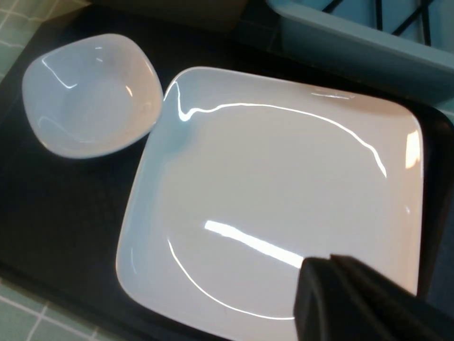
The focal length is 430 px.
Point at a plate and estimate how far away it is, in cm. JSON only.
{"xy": [277, 181], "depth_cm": 38.7}
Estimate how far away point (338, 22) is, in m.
0.343
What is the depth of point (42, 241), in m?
0.382
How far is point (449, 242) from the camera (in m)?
0.351
